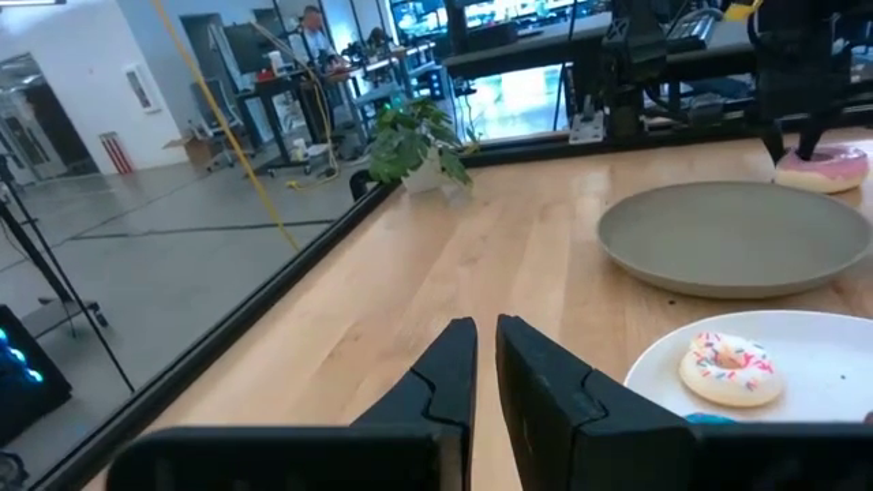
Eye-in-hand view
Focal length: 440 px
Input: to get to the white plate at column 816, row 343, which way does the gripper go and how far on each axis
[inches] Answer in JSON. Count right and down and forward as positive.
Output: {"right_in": 8.9, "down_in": 3.7, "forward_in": 5.7}
